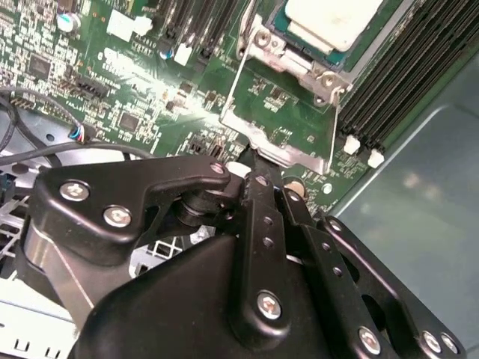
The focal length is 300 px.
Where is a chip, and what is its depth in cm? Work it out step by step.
Pixel: (39, 67)
Endpoints: (36, 77), (42, 58)
Size in pixels = sqrt((42 - 36)^2 + (77 - 58)^2) = 20 px
Physical size ≈ 1.2 cm
Distance from the camera = focal length * physical size / size in pixels = 300 * 1.2 / 20 = 18.0 cm
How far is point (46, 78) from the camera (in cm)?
17.8
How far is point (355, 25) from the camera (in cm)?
15.6
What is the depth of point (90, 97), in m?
0.185
